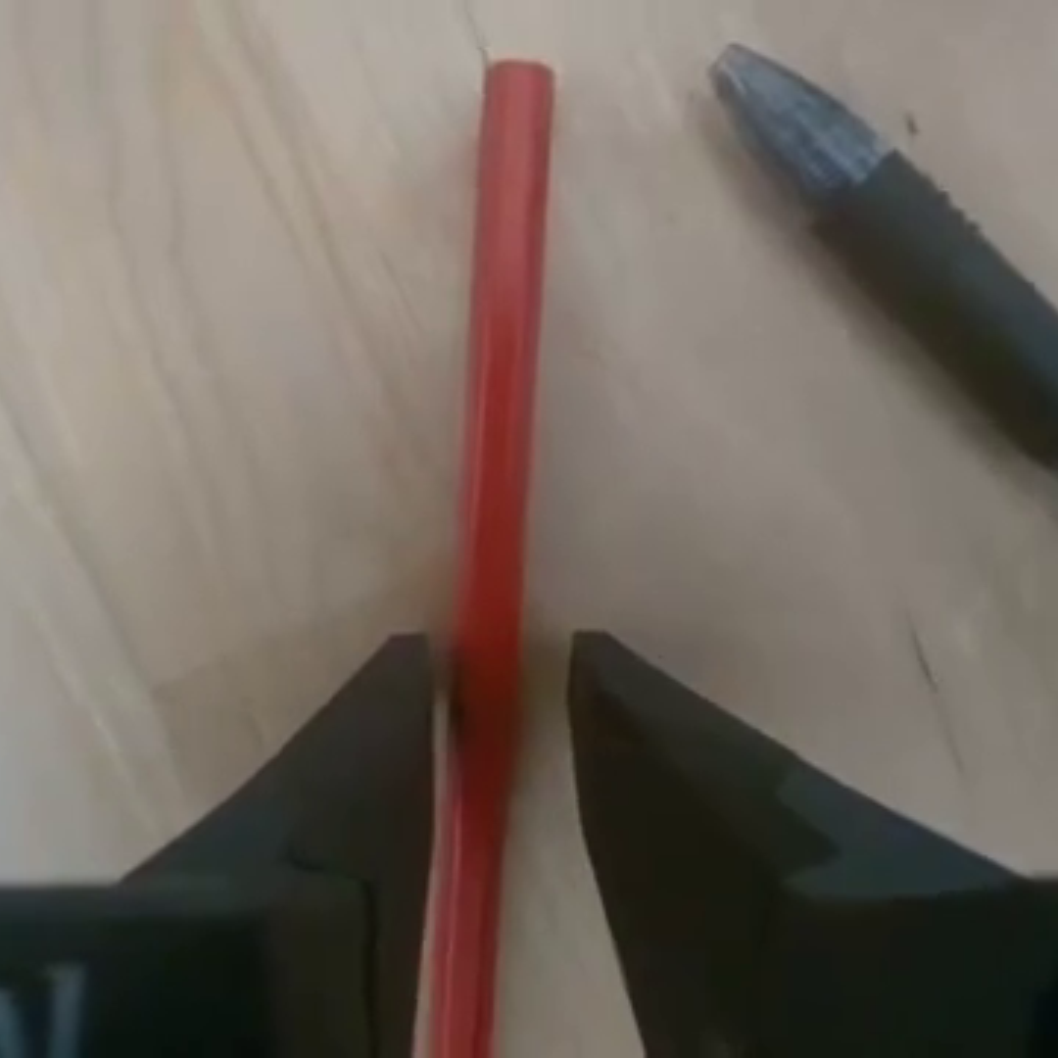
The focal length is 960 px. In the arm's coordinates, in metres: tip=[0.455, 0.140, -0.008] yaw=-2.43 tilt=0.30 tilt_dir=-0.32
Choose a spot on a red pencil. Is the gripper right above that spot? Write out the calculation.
Red pencil: at (492, 589)
Where the gripper would land: (515, 686)
Error right in the image ~ -0.002 m
Error up in the image ~ 0.011 m
Image right, in the arm's axes = (cos(yaw), sin(yaw)) = (cos(-2.43), sin(-2.43)) = (-0.757, -0.653)
Image up, in the arm's axes = (-sin(yaw), cos(yaw)) = (0.653, -0.757)
Move = error right * image right + error up * image up = -0.002 * (-0.757, -0.653) + 0.011 * (0.653, -0.757) = (0.009, -0.007) m
New position = tip + move = (0.455, 0.140) + (0.009, -0.007) = (0.464, 0.133) m
Length of the move = sqrt(0.009**2 + (-0.007)**2) = 0.011 m
Lined up (within 0.02 m)? 0.011 < 0.02, so yes
